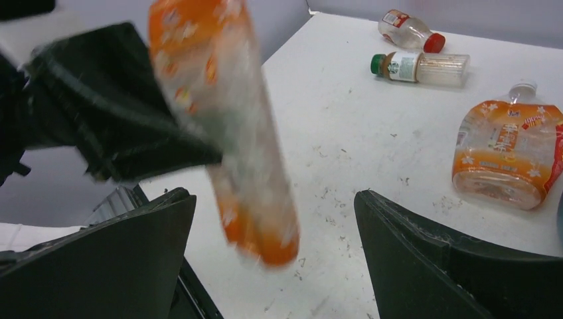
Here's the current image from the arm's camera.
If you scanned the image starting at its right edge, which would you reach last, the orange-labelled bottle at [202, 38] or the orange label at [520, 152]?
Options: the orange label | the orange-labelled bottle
the orange-labelled bottle
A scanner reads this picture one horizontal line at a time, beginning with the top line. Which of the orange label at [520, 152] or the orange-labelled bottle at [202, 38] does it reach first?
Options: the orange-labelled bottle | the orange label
the orange-labelled bottle
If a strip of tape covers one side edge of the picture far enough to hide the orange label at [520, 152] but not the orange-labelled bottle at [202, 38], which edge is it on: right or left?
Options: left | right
right
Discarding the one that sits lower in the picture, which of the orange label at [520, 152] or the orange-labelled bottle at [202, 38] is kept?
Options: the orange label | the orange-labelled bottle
the orange-labelled bottle
